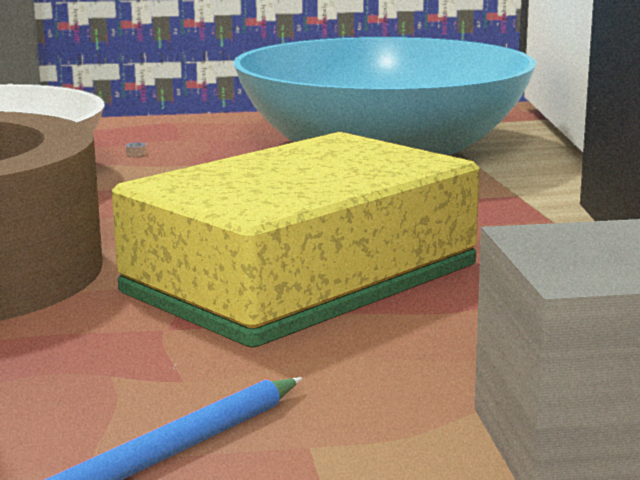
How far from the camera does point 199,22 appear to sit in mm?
3436

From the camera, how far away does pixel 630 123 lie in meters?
0.425

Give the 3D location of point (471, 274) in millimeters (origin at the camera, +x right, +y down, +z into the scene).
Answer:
(54, 12, 418)

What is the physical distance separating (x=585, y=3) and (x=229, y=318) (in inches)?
10.55

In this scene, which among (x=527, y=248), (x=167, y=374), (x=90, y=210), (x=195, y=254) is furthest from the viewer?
(x=90, y=210)

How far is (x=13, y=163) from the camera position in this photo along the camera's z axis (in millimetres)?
381

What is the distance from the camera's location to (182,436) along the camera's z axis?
292 mm

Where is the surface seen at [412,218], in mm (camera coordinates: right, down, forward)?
(31, -7, 395)

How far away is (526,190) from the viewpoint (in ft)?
1.703

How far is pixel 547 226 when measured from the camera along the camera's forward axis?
0.301 metres

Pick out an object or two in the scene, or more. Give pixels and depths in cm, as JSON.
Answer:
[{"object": "sponge", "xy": [293, 233], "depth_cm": 35.7}]

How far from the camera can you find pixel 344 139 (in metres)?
0.451

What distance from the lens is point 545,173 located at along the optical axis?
54.6 centimetres

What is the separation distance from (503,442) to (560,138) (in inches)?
13.69

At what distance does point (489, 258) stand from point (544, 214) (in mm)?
197

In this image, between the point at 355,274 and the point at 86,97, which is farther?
the point at 86,97

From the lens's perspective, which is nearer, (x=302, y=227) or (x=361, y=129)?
(x=302, y=227)

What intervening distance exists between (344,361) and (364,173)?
0.267 feet
